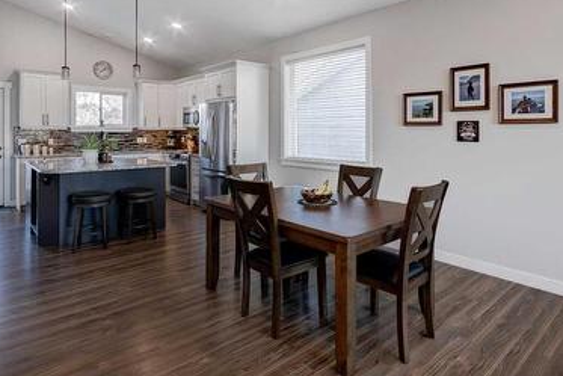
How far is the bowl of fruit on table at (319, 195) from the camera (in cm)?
290.0
